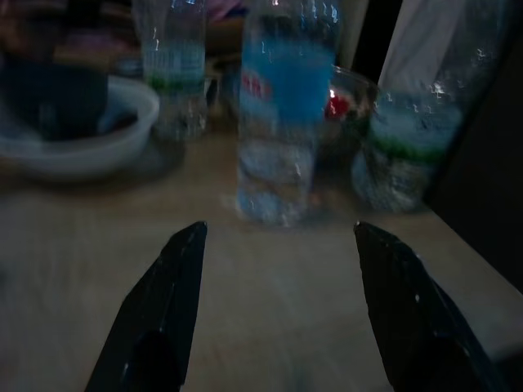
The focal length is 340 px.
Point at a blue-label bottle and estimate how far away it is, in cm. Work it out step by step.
Pixel: (282, 122)
Edge pixels: (238, 103), (322, 115)
Size in the image = sqrt((322 - 238)^2 + (115 - 103)^2) = 85 px
Actual size: about 6.0 cm
Depth = focal length * actual size / size in the image = 340 * 6.0 / 85 = 24.0 cm
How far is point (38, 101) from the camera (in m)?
0.286
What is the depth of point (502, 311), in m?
0.237
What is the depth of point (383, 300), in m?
0.085
